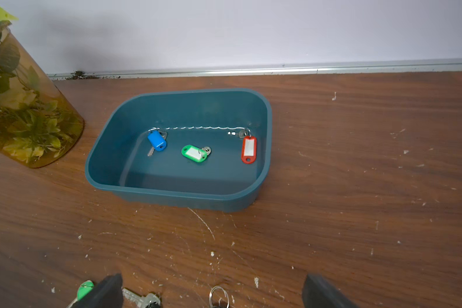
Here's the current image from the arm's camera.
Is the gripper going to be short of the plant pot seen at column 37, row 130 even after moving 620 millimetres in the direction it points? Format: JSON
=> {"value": false}
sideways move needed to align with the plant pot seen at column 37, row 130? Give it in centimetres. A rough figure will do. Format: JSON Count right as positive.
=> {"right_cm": -31}
